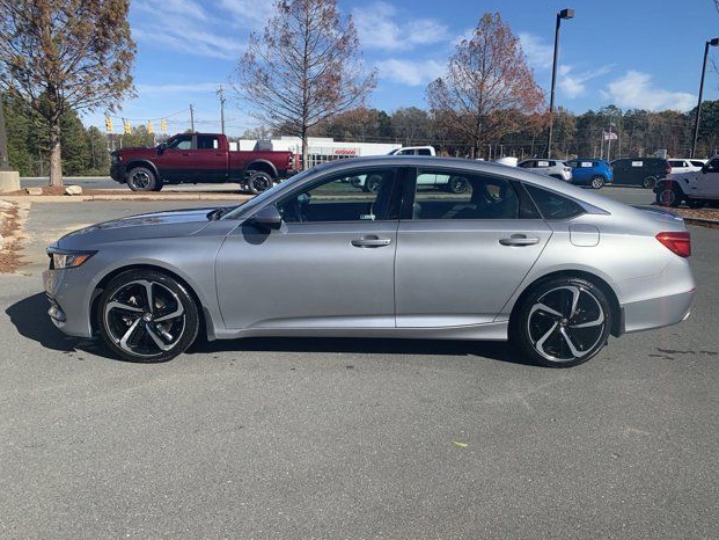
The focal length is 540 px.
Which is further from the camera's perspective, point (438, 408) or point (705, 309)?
point (705, 309)

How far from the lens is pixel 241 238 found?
4005 millimetres

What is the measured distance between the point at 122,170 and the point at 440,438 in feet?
61.2

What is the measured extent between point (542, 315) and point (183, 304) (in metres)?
2.70

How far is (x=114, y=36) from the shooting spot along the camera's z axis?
19512 mm

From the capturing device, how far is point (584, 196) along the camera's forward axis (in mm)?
4257

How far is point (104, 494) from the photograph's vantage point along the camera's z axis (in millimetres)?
2606

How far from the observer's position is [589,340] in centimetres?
414

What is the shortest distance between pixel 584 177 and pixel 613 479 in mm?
33328

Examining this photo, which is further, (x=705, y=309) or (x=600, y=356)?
(x=705, y=309)

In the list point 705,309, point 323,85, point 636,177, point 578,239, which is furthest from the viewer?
point 636,177

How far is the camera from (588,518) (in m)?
2.47

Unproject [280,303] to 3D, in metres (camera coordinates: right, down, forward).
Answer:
(-0.58, 0.24, 4.02)

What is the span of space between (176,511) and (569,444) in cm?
213

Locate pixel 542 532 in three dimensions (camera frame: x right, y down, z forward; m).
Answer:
(0.80, 1.15, 2.38)

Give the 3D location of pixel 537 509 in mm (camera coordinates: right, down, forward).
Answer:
(835, 1119, 2532)

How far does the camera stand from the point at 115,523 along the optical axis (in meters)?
2.41

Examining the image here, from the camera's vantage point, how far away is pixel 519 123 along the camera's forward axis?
79.6 feet

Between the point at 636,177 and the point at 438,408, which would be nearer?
the point at 438,408

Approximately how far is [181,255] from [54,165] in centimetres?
2038

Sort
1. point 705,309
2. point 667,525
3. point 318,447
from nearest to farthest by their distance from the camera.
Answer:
point 667,525, point 318,447, point 705,309

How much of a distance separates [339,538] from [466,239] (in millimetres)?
2339

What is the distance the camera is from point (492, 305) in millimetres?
4069
